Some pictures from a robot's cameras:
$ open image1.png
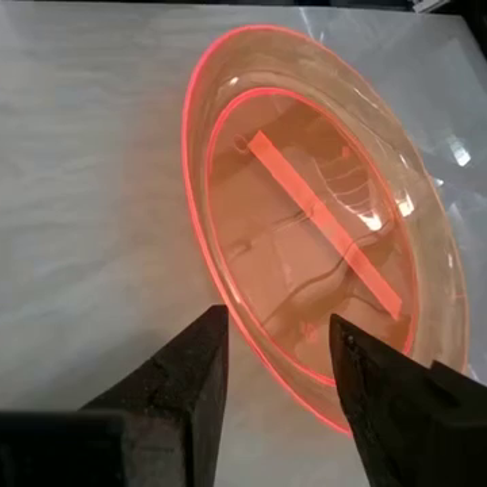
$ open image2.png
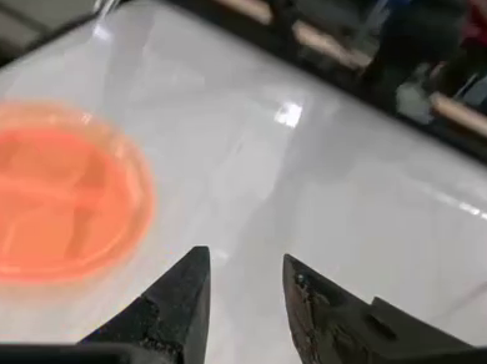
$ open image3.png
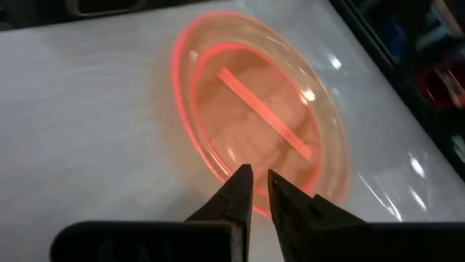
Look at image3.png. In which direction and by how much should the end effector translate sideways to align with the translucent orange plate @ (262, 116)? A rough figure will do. The horizontal offset in the image from the tool tip to the translucent orange plate @ (262, 116) is 11 mm right.
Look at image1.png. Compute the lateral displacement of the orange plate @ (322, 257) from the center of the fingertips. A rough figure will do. With respect to the gripper tips, the lateral displacement of the orange plate @ (322, 257) is 25 mm right.
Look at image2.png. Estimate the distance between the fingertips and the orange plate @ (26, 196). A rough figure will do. Distance from the claw tips to the orange plate @ (26, 196) is estimated at 203 mm.
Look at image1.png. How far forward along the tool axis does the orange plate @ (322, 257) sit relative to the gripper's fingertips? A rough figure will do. Moving straight along its axis, the tool tip reaches the level of the orange plate @ (322, 257) after 62 mm.
